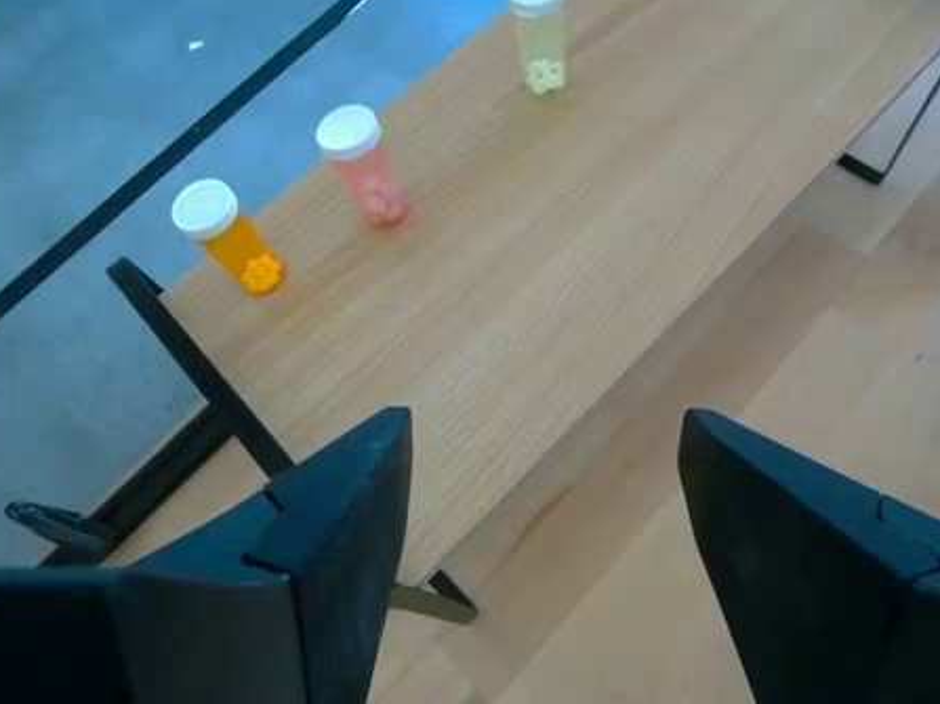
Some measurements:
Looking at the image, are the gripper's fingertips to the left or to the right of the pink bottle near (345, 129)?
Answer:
right
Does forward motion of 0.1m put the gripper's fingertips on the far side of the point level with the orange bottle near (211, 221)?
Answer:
Nope.
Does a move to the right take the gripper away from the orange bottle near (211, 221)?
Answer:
Yep.
